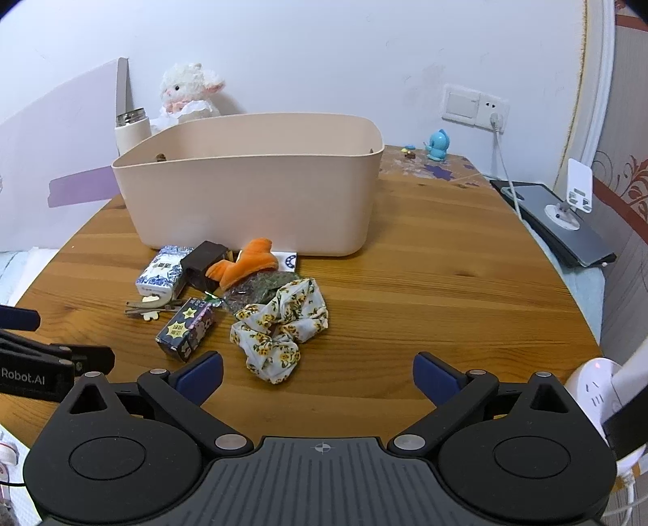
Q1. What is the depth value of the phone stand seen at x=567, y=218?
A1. Around 0.505 meters

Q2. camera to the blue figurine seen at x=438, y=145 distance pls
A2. Around 0.564 meters

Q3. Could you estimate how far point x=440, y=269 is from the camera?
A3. Around 0.313 meters

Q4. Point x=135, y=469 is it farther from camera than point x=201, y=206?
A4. No

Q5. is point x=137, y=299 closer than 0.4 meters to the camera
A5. Yes

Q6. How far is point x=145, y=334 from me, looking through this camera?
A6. Around 0.239 meters

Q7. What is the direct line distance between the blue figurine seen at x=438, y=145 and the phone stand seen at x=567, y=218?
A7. Around 0.347 meters

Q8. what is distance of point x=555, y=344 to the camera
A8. Around 0.233 meters

